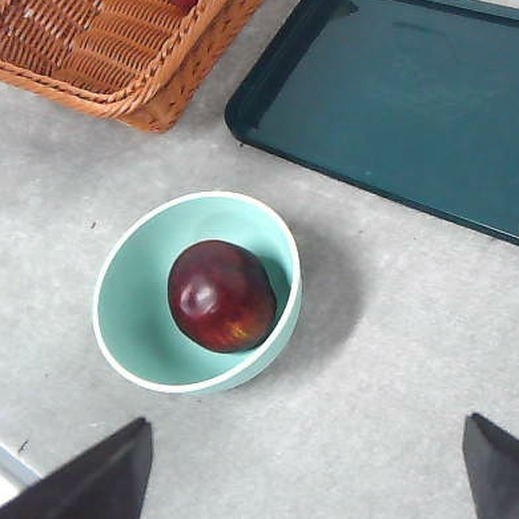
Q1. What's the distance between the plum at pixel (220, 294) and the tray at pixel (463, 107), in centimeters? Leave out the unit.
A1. 20.6

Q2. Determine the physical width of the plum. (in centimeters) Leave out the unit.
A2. 5.6

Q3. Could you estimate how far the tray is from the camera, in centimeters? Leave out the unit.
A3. 39.4

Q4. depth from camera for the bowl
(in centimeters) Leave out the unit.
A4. 35.2

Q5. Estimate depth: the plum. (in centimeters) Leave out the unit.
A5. 32.0

